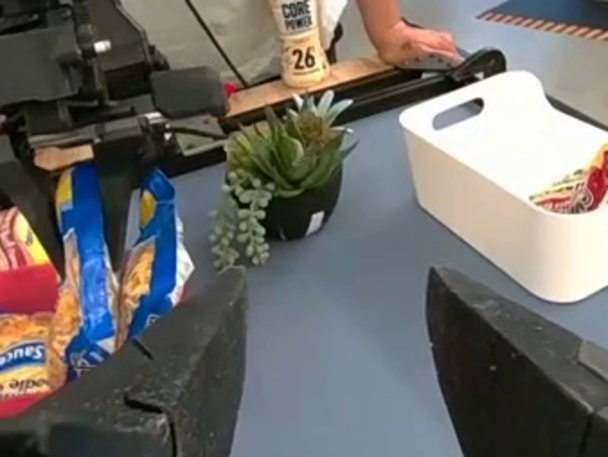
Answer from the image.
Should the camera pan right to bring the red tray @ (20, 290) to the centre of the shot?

no

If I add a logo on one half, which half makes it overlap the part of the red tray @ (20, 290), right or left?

left

